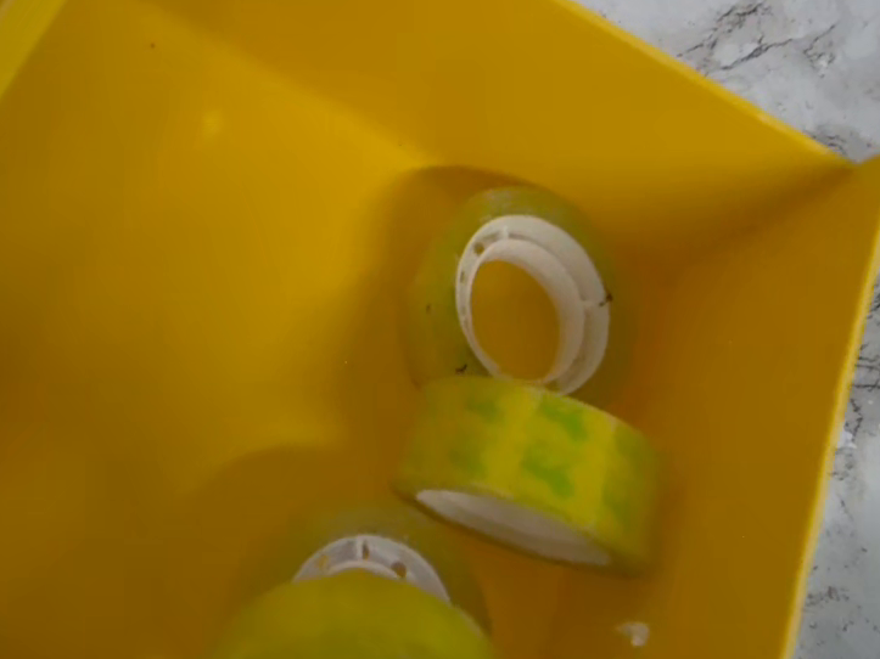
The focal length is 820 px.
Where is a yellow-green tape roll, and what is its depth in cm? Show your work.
Pixel: (526, 465)
Edge pixels: (415, 425), (655, 514)
Span in pixels = √((655 − 415)² + (514 − 425)²) = 256 px
Physical span ≈ 4.2 cm
Depth = focal length × physical span ÷ span in pixels = 820 × 4.2 ÷ 256 = 13.5 cm
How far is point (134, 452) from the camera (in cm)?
15.5
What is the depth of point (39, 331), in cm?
15.7
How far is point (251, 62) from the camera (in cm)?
17.3
